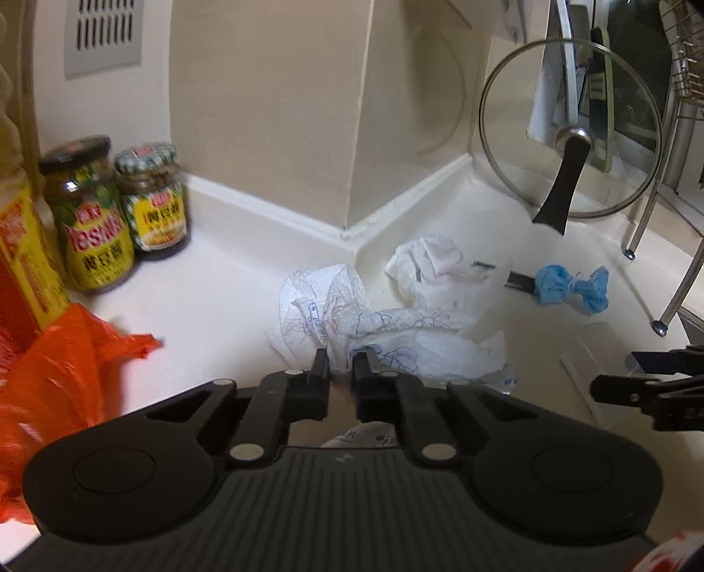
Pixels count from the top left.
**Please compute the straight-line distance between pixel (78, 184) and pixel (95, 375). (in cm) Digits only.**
14.1

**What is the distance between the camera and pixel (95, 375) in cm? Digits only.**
13.7

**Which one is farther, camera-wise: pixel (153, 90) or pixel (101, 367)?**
pixel (153, 90)

